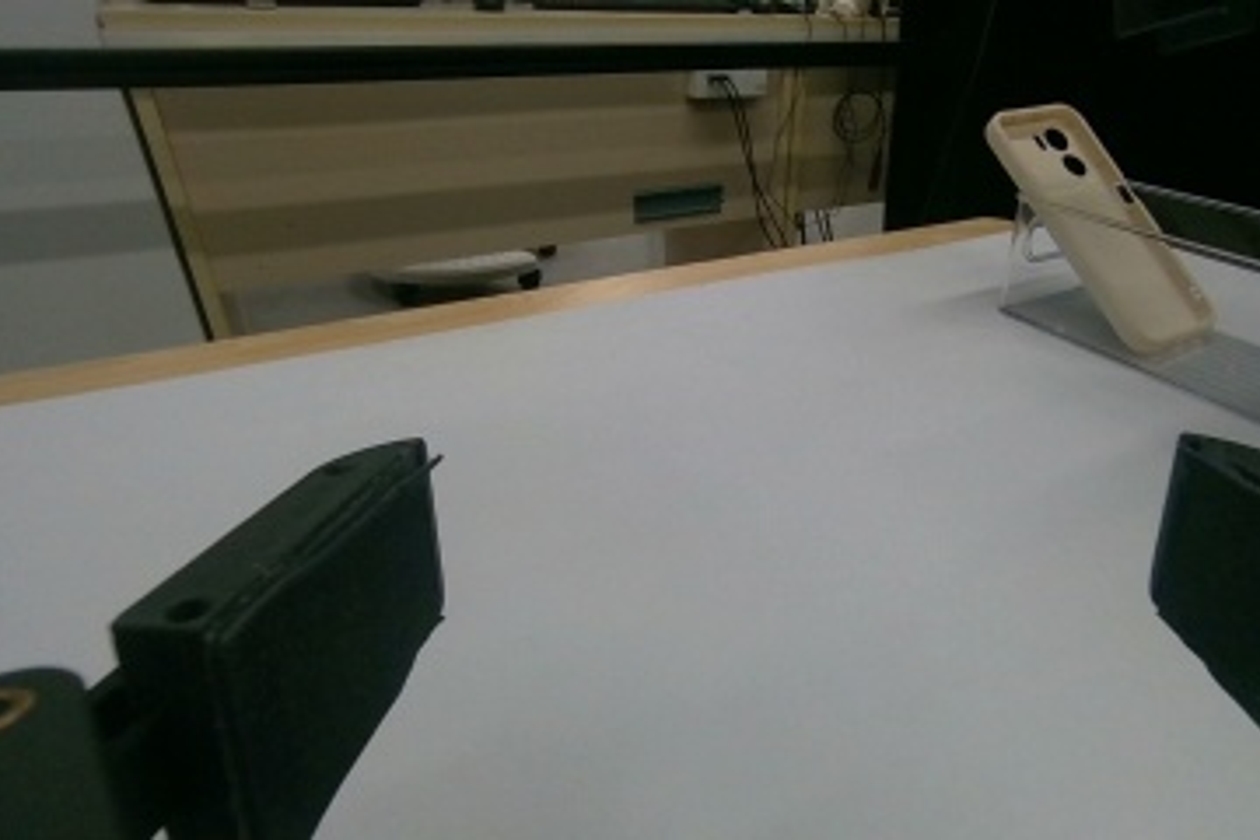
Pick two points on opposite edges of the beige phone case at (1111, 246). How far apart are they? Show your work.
Physical span ≈ 16.8 cm
Edges: (1018, 110), (1178, 344)
Apparent span = √((1178 - 1018)² + (344 - 110)²) = 283 px
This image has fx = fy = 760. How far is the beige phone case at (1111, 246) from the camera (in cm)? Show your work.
Distance = focal length · physical span / apparent span = 760 · 16.8 / 283 = 45.1 cm
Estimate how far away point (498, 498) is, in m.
0.288
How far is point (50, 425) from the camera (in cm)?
32.5
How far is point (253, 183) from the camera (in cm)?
123.6
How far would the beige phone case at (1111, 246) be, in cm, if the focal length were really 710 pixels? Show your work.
Distance = focal length · physical span / apparent span = 710 · 16.8 / 283 = 42.1 cm
